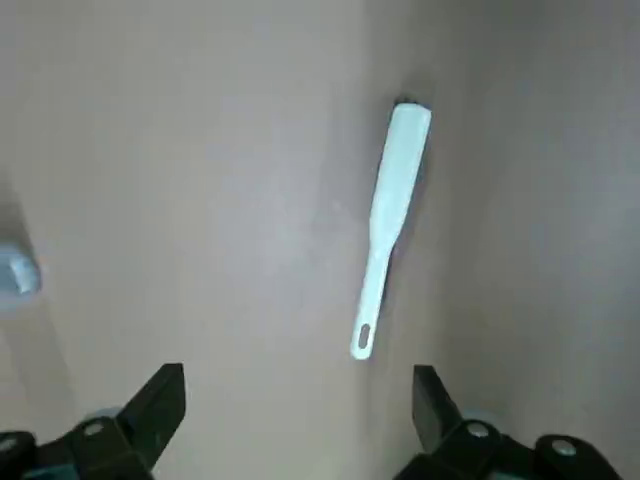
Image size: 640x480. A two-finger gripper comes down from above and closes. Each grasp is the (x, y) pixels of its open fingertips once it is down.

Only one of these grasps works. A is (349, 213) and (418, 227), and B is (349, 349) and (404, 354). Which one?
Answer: A

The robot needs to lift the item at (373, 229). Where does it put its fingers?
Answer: [[358, 223], [405, 233]]

